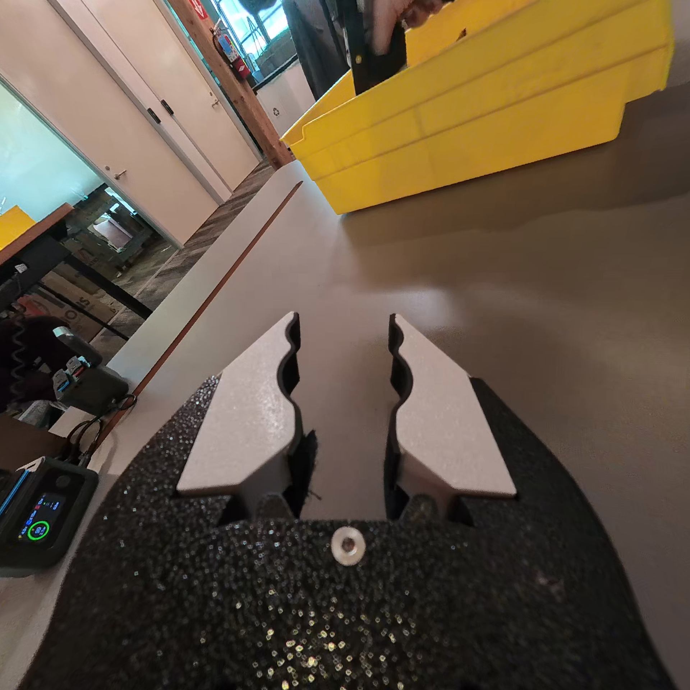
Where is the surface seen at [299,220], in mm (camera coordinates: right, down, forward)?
(-70, -190, 440)

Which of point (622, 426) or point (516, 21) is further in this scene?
point (516, 21)

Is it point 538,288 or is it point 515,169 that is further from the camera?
point 515,169

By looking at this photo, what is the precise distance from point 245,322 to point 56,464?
0.660 feet

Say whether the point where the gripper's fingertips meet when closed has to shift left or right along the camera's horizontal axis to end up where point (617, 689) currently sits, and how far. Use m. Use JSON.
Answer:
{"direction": "right", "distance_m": 0.034}

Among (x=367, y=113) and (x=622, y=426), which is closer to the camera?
(x=622, y=426)

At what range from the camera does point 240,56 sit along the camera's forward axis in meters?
2.685

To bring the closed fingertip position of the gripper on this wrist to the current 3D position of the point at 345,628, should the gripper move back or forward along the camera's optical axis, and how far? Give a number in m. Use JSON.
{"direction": "back", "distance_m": 0.111}

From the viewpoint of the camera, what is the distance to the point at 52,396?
4.665 ft

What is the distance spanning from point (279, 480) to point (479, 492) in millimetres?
46

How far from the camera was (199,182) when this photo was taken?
390.1 centimetres

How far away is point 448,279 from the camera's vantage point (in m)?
0.215

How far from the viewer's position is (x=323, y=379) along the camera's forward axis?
0.706 feet

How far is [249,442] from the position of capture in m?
0.072

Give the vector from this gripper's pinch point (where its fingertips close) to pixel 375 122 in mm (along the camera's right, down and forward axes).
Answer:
(27, -183, 106)

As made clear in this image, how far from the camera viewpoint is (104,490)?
0.261 metres

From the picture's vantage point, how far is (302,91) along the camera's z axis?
358.7 centimetres

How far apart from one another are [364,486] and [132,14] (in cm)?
540.5

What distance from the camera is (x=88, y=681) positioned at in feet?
0.121

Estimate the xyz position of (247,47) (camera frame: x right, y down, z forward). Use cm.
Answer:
(-136.0, -416.6, 405.1)

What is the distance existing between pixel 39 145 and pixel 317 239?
409.6cm

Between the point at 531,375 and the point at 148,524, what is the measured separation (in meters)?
0.162

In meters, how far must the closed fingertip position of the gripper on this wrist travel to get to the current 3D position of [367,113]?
0.214

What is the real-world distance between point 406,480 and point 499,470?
2.1cm

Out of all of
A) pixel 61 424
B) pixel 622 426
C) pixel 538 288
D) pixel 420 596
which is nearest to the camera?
pixel 420 596

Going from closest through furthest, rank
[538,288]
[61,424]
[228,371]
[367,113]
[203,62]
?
[228,371], [538,288], [367,113], [61,424], [203,62]

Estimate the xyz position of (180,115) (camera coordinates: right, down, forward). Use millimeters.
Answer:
(-2073, -2900, 3659)
